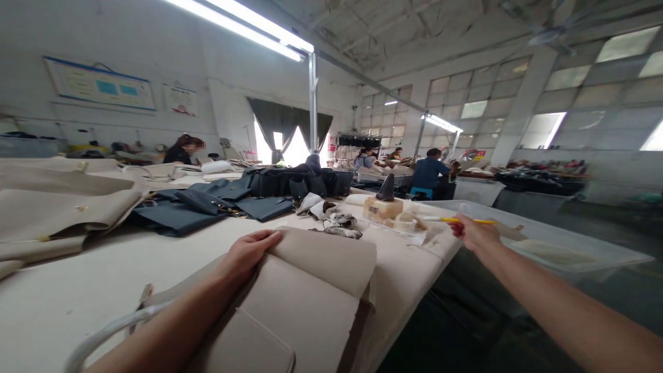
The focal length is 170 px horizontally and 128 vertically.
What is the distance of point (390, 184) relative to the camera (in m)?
0.616

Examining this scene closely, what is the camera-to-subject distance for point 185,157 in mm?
2135

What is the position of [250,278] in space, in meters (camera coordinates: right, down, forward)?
(-0.123, 0.175, 0.241)

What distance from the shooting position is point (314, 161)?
942mm

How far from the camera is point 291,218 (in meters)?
0.642

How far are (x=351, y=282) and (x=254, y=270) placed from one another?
14.8 centimetres

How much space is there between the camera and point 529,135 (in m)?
7.707

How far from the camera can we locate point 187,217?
1.790 ft

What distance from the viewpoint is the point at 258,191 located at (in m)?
0.903

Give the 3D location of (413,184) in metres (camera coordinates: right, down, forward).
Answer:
(1.454, -0.086, 3.062)

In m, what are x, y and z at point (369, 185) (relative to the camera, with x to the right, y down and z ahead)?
(0.306, -0.033, 1.461)

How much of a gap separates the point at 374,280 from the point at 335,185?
2.333ft

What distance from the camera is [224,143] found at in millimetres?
4433

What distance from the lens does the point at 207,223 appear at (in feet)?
1.819
